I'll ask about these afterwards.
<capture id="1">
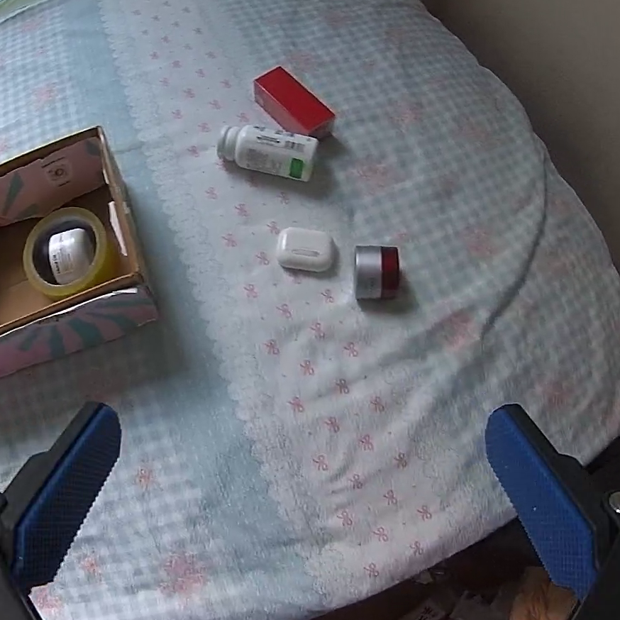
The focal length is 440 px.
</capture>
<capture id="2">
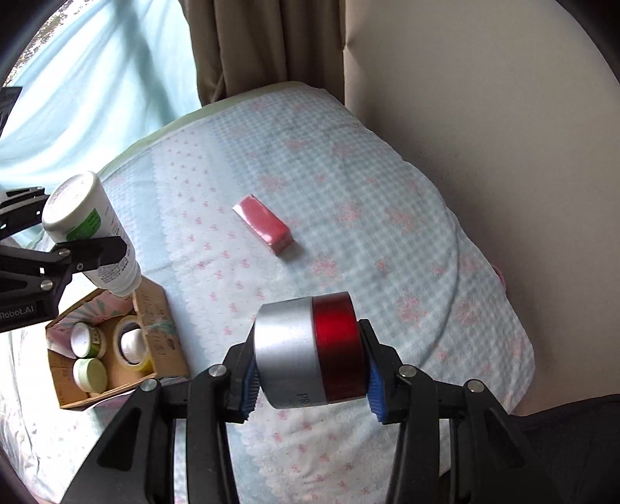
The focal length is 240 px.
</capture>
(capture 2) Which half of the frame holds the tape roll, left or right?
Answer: Left
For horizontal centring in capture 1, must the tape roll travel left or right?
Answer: Right
